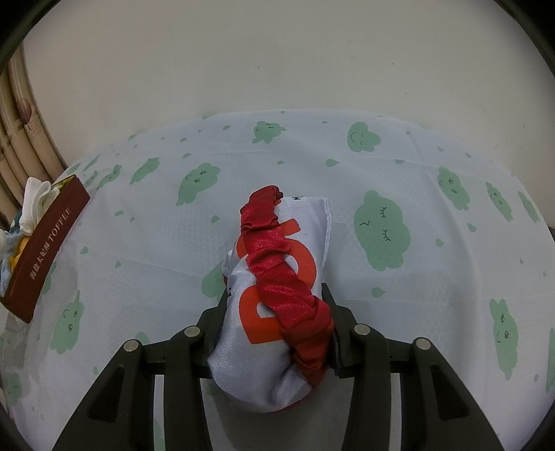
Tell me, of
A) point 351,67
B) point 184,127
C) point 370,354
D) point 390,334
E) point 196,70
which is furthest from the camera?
point 184,127

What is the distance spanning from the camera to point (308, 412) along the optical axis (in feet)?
0.247

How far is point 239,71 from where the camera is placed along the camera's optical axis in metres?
0.237

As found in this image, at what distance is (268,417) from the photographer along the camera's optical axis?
0.076 m

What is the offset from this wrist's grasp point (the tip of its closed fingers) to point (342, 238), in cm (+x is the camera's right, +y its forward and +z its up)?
(4.1, 0.6, 3.4)

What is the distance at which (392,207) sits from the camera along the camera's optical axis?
0.483ft

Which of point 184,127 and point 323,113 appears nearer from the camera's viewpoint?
point 323,113

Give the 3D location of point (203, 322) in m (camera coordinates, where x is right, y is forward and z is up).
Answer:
(-0.033, 0.084, -0.039)

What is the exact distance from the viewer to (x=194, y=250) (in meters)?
0.142

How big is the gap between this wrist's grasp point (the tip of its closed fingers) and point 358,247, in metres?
0.058

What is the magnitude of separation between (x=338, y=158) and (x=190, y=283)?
6.68 inches

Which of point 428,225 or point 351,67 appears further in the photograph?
point 351,67

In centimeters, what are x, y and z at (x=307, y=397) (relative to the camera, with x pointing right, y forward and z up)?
(1.4, 8.1, -8.0)

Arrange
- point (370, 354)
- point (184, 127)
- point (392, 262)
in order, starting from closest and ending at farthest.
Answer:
point (370, 354)
point (392, 262)
point (184, 127)

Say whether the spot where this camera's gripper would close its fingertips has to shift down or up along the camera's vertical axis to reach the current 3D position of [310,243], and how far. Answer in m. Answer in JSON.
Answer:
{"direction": "up", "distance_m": 0.032}

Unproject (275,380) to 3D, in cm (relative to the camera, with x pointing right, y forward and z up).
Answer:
(-0.1, 6.9, -5.7)

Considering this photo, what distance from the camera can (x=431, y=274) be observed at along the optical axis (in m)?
0.109

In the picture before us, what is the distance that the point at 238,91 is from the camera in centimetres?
26.2

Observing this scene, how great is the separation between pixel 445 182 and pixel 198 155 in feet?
0.900

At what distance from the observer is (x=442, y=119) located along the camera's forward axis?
0.204 metres

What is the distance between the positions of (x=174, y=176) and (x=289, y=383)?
21.9 centimetres

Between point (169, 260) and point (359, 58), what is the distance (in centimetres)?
30.7

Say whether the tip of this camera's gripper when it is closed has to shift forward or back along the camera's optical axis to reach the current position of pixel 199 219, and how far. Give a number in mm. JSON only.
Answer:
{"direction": "forward", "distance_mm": 32}

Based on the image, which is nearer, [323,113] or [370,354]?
[370,354]

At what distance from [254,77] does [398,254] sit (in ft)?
0.937

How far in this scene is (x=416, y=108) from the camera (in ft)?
0.693

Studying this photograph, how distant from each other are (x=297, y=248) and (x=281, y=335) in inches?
1.70
